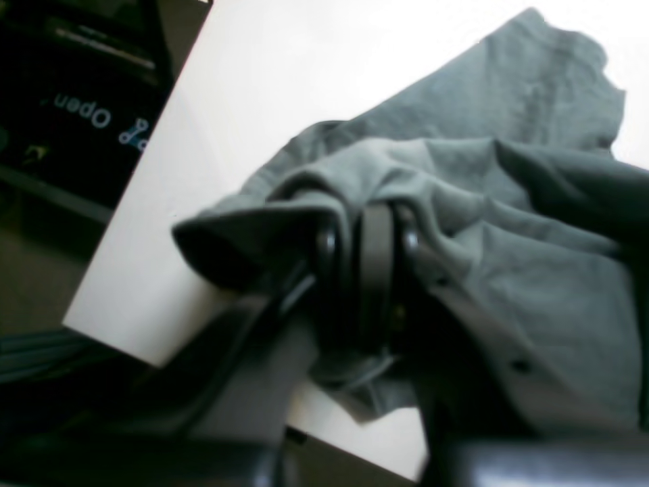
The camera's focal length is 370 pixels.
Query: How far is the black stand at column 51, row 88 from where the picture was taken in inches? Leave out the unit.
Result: 32.7
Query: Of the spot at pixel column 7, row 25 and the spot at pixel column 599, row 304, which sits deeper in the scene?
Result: spot at pixel column 7, row 25
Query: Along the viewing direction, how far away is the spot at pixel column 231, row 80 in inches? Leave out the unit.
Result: 11.8
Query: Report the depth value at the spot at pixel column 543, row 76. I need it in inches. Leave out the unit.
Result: 10.1
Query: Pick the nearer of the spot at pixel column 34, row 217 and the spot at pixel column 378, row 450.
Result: spot at pixel column 378, row 450
